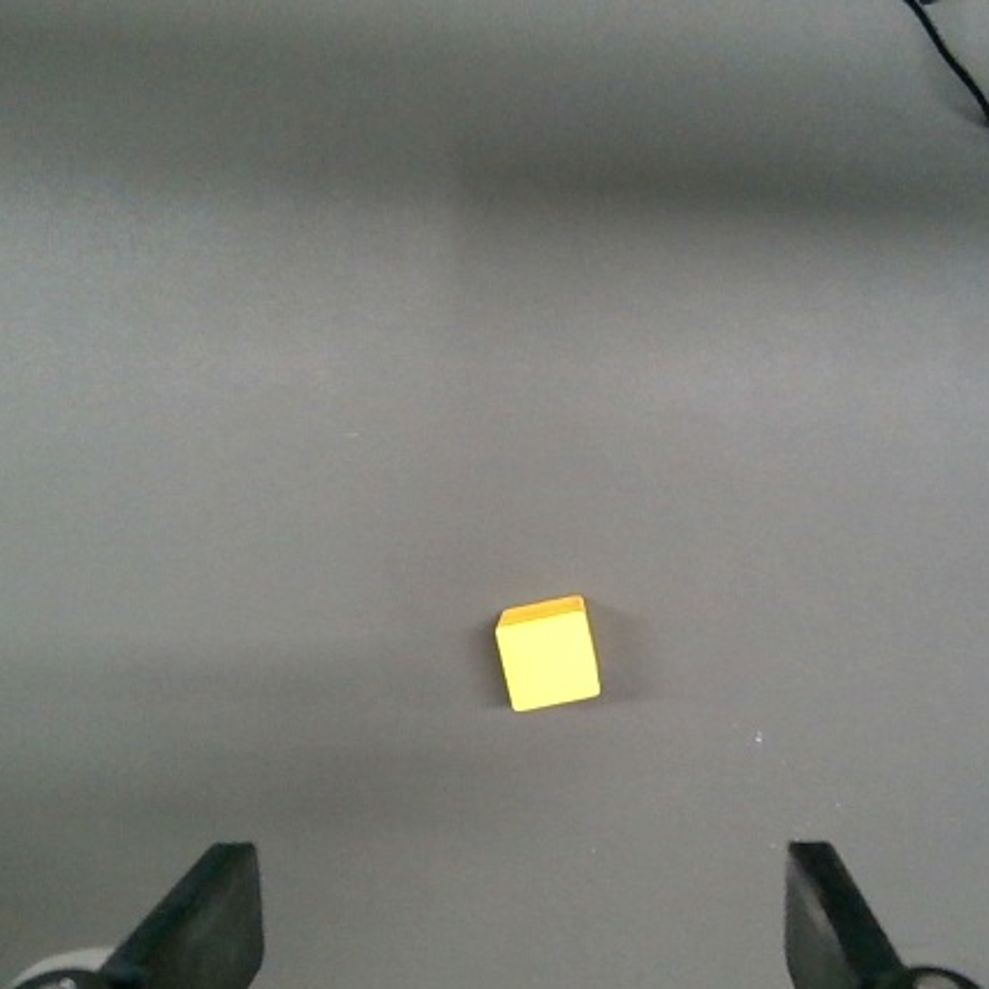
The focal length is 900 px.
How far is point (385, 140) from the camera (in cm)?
51.1
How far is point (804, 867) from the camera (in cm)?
14.0
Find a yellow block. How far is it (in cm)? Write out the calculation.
Position in the image: (545, 645)
Endpoints: (537, 603), (557, 703)
Apparent size = √((557 − 537)² + (703 − 603)²) = 102 px
Real size ≈ 5.9 cm
Distance from the camera = focal length × real size / apparent size = 900 × 5.9 / 102 = 52.1 cm
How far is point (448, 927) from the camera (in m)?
0.576
